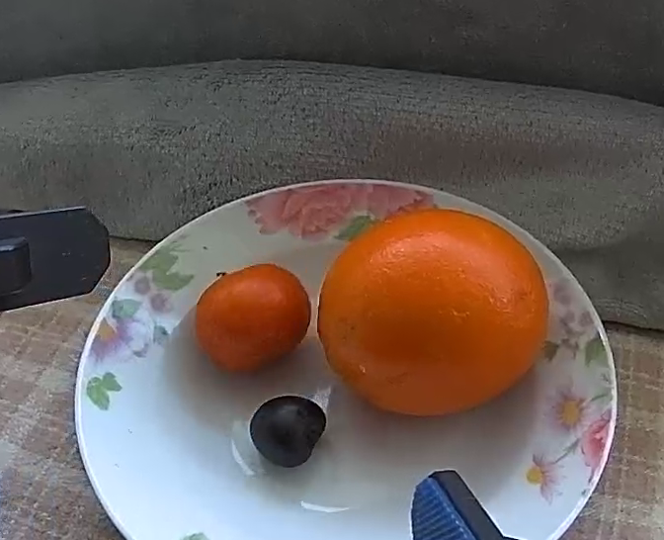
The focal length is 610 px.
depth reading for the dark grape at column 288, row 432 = 0.186 m
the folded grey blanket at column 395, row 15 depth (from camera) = 0.236 m
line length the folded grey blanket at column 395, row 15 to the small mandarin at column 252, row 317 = 0.137 m
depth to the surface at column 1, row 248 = 0.104 m
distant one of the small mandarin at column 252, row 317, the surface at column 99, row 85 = the surface at column 99, row 85
